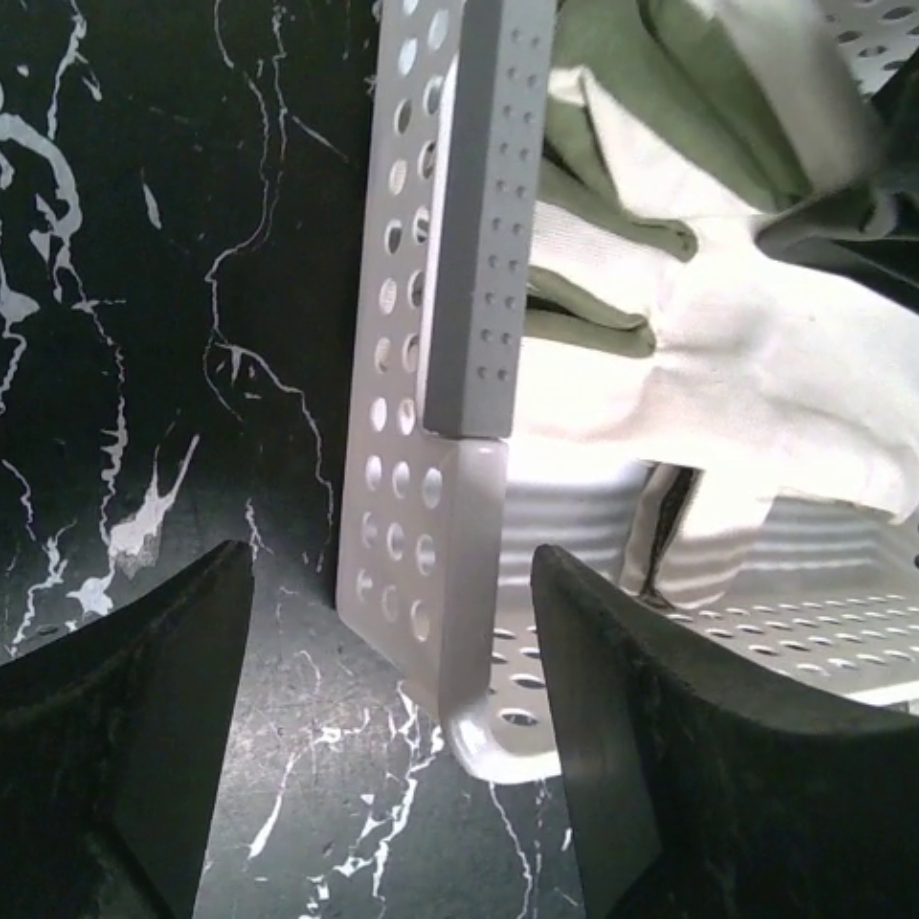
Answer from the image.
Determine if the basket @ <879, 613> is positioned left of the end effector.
No

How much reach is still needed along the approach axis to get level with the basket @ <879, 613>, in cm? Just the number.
6.1

